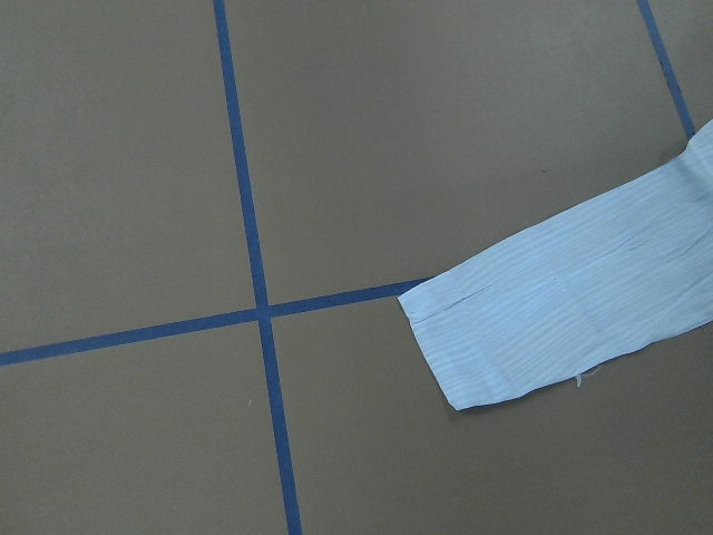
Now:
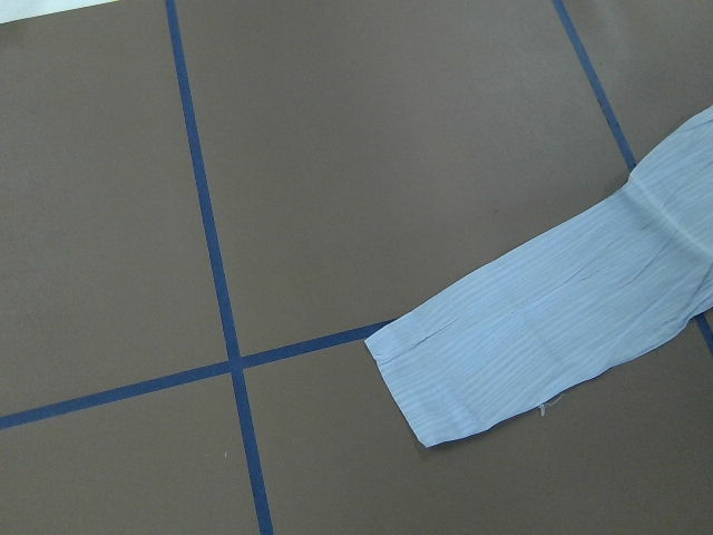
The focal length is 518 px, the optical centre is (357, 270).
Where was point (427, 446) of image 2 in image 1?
[457, 409]
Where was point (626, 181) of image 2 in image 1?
[684, 149]
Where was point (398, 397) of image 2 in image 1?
[430, 357]
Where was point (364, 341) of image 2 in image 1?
[398, 298]
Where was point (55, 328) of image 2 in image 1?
[78, 263]
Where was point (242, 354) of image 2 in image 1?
[270, 303]
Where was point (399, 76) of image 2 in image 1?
[449, 22]
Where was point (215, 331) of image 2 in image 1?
[244, 277]
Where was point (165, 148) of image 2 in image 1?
[199, 83]
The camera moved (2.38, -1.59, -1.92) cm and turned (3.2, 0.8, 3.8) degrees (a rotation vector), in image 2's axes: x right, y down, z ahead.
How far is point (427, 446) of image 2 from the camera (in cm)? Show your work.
In image 1: (457, 409)
Lens distortion: small
With the camera's turn undone = (457, 409) rotated by (-3.2, -0.8, -3.8) degrees = (461, 433)
Disparity in x = 461 - 427 = 34 px
Pixels from centre = 461 - 357 = 104 px
Depth = (focal length * move right - pixels from centre * move ahead) / disparity = (518 * 2.38 - 104 * (-1.92)) / 34 = (1232.84 - (-199.68)) / 34 = 1432.52 / 34 = 42.1 cm
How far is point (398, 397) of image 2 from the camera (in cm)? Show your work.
In image 1: (430, 357)
Lens distortion: small
With the camera's turn undone = (430, 357) rotated by (-3.2, -0.8, -3.8) degrees = (430, 382)
Disparity in x = 430 - 398 = 32 px
Pixels from centre = 430 - 357 = 73 px
Depth = (focal length * move right - pixels from centre * move ahead) / disparity = (518 * 2.38 - 73 * (-1.92)) / 32 = (1232.84 - (-140.16)) / 32 = 1373 / 32 = 42.9 cm
